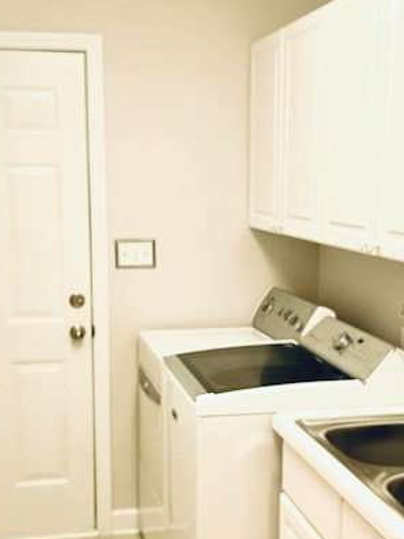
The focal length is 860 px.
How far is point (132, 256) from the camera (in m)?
3.648
